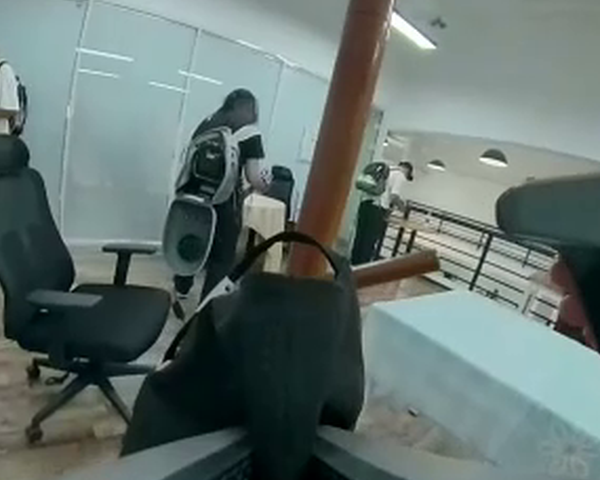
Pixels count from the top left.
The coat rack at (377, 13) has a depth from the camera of 194mm.
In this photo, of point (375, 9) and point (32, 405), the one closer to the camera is point (375, 9).
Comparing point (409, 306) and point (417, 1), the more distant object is point (417, 1).
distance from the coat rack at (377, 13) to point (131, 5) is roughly 3364mm
